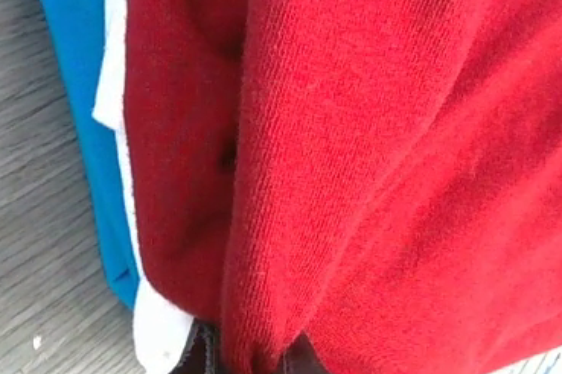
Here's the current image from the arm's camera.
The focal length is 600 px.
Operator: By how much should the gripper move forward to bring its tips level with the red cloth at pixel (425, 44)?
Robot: 2.7 centimeters.
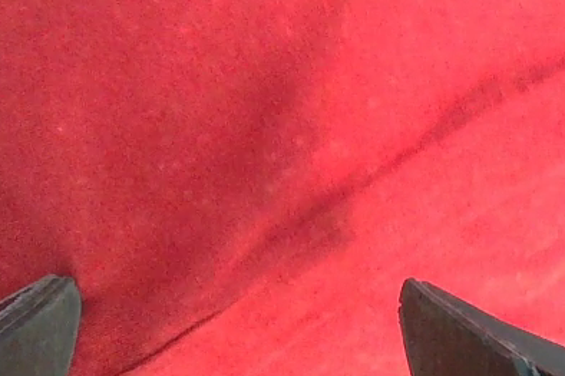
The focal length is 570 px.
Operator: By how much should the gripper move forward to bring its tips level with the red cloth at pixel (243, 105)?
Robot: 4.0 centimeters.
